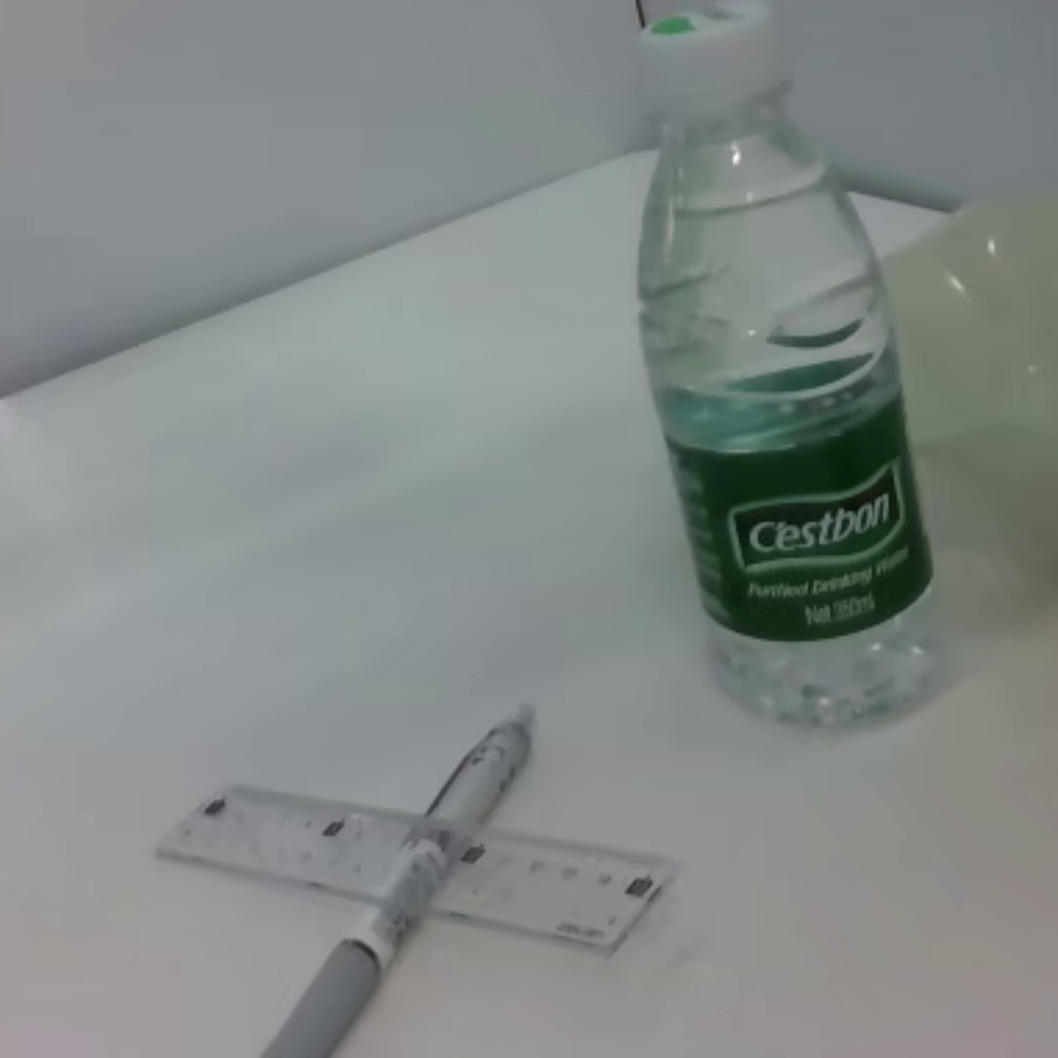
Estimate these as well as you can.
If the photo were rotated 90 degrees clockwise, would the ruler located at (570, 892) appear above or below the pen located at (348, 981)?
Below.

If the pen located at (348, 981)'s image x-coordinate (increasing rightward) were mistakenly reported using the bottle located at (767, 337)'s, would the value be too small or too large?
Too large.

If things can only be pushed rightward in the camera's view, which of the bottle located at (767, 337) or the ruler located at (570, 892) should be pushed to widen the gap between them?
The bottle.

